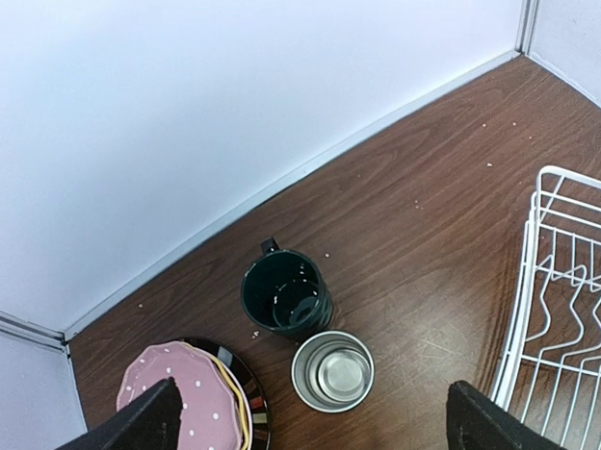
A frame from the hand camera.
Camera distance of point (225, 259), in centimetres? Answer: 46.9 centimetres.
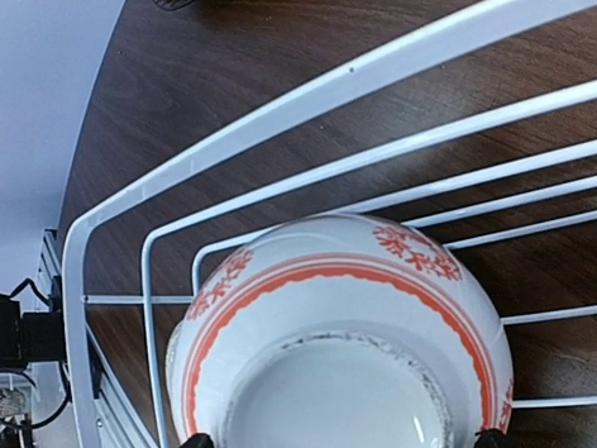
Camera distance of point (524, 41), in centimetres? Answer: 15.7 centimetres.
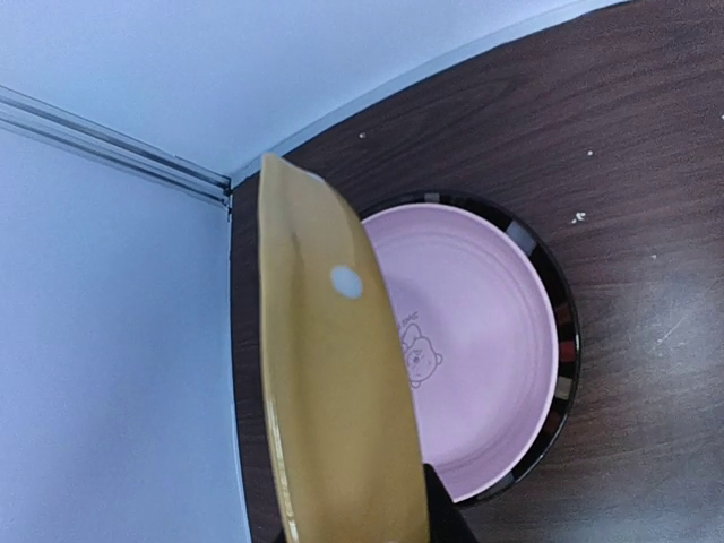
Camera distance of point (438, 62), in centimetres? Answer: 31.4 centimetres.
